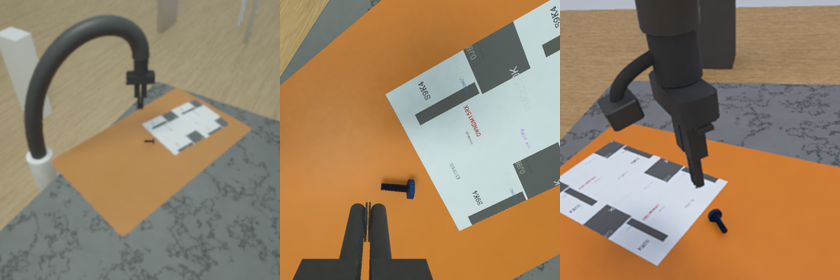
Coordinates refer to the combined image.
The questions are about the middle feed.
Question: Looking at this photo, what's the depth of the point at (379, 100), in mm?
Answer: 238 millimeters.

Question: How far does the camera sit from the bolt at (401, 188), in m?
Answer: 0.253 meters.

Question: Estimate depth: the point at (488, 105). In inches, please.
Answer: 10.4 inches.

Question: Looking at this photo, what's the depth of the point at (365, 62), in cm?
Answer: 22.5 centimeters.

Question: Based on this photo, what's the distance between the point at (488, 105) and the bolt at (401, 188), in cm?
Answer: 14.3 centimeters.

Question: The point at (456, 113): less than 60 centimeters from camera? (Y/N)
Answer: Y.

